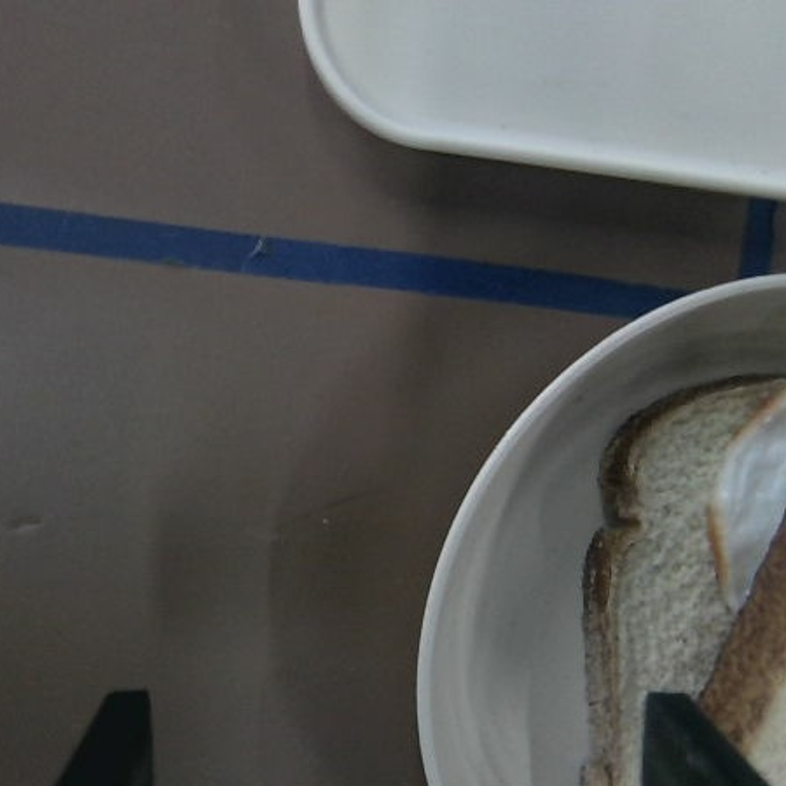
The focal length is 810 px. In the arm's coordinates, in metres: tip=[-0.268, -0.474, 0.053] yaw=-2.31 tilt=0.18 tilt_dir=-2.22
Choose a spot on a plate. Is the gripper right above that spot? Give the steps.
Plate: at (500, 668)
Where the gripper would land: (336, 617)
Offset right in the picture ≈ 0.043 m
Offset up in the picture ≈ -0.015 m
Picture right, in the arm's axes = (cos(yaw), sin(yaw)) = (cos(-2.31), sin(-2.31)) = (-0.674, -0.739)
Picture up, in the arm's axes = (-sin(yaw), cos(yaw)) = (0.739, -0.674)
Move = offset right · picture right + offset up · picture up = 0.043 · (-0.674, -0.739) + (-0.015) · (0.739, -0.674) = (-0.040, -0.022) m
Goal = tip + move = (-0.268, -0.474) + (-0.040, -0.022) = (-0.308, -0.496) m
Length of the move = √((-0.040)² + (-0.022)²) = 0.046 m
Lined up (within 0.02 m)? 0.046 ≥ 0.02, so no
